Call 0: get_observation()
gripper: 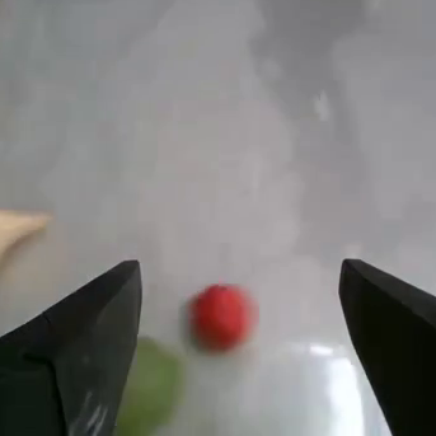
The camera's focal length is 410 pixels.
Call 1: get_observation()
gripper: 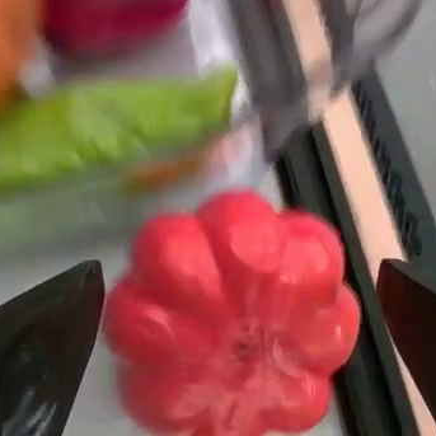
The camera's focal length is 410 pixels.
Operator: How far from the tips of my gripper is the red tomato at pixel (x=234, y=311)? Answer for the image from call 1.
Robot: 1.1 centimeters
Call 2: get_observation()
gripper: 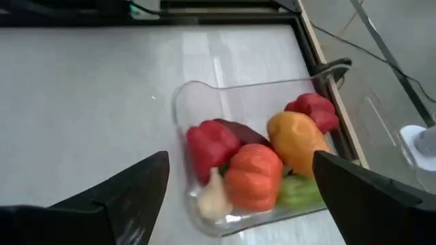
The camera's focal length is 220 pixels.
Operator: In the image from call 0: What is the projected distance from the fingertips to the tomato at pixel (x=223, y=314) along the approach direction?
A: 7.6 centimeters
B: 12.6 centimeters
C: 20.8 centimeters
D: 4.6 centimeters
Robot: A
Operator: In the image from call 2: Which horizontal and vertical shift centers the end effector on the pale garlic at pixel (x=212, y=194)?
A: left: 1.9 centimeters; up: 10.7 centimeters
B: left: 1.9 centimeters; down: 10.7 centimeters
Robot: B
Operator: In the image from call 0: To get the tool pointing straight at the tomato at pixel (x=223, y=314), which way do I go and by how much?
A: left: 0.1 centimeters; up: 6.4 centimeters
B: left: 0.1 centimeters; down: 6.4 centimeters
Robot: B
